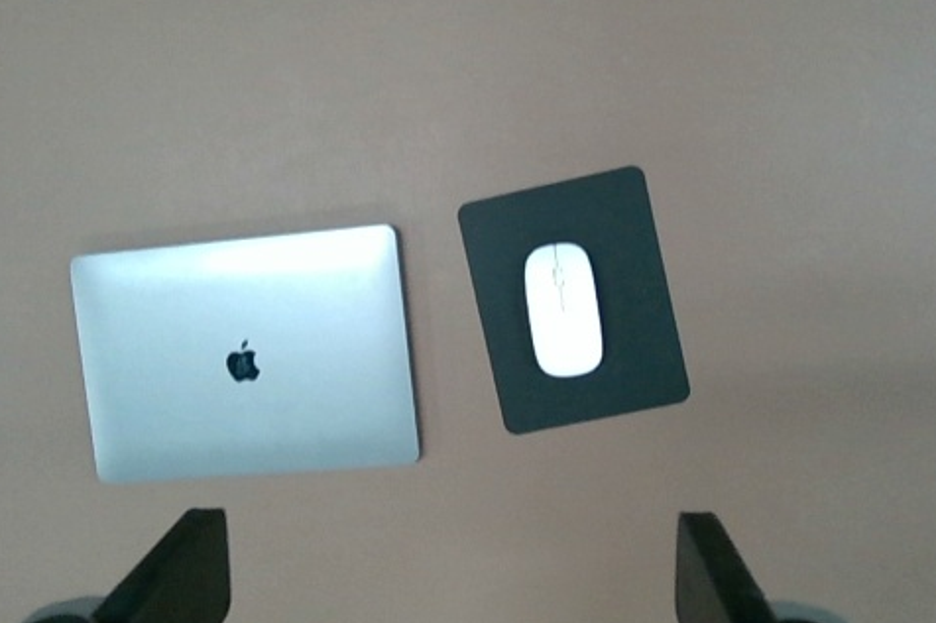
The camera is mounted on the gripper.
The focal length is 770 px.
Which is the bigger of the two objects in reality, the silver laptop or the white mouse?
silver laptop
Give me the width of the silver laptop, please. (in mm) Just the number.
209
How wide does the white mouse measure, in mm? Just the number.
56
